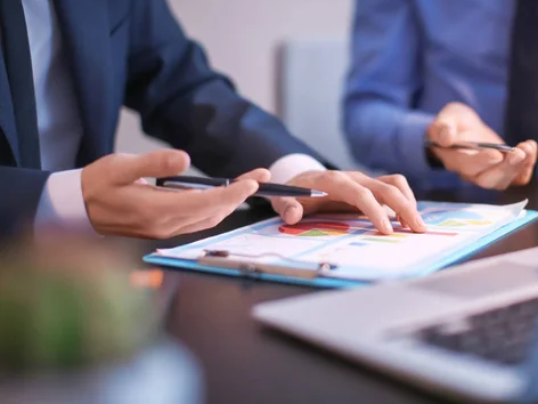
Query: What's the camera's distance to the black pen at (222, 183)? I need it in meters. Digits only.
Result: 0.959
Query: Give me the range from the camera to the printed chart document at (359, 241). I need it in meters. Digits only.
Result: 0.913
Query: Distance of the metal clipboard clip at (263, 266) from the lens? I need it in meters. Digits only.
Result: 0.819
